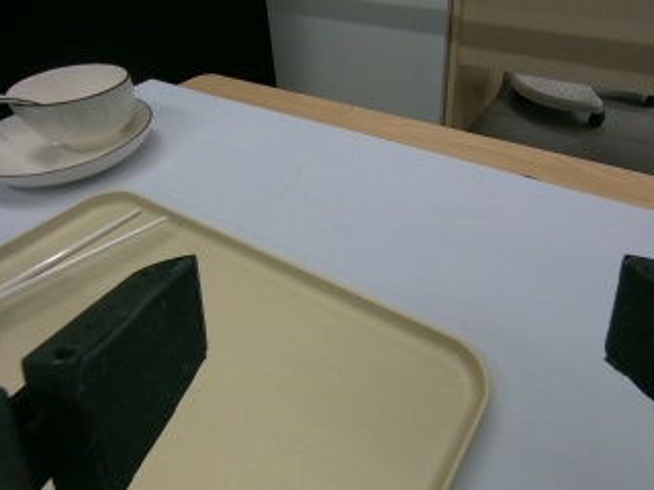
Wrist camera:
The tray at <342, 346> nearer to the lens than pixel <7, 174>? yes
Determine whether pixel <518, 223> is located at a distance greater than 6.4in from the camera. yes
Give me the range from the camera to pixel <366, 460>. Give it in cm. 22.1cm
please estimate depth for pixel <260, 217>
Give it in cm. 38.8cm
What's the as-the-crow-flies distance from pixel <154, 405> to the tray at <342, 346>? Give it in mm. 207mm
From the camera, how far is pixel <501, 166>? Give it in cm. 44.3cm
